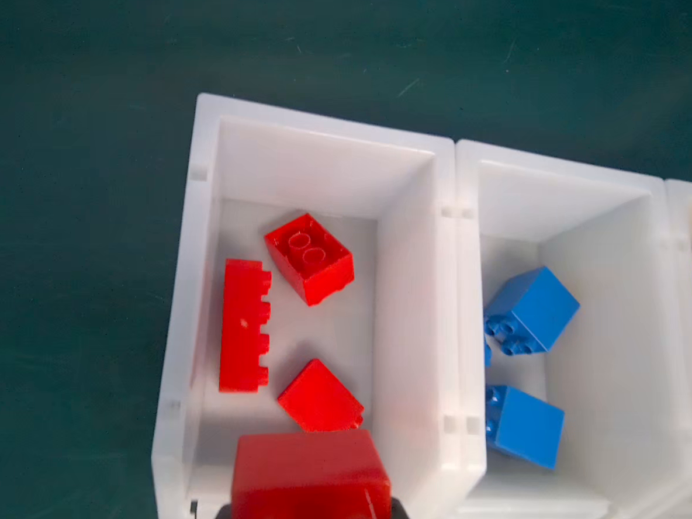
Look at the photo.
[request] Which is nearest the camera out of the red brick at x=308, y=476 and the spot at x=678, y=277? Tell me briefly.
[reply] The red brick at x=308, y=476 is nearer the lens.
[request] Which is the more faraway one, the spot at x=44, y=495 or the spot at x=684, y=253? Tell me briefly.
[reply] The spot at x=684, y=253, I'd say.
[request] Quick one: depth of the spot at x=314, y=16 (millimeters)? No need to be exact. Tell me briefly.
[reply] The camera is 280 millimetres from the spot at x=314, y=16.
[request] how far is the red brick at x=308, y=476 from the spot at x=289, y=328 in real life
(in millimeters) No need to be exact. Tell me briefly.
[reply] The distance is about 160 millimetres.
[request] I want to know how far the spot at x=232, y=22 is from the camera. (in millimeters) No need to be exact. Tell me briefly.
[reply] Its depth is about 262 millimetres.
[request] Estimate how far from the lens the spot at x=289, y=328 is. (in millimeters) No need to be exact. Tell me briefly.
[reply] Estimated at 230 millimetres.
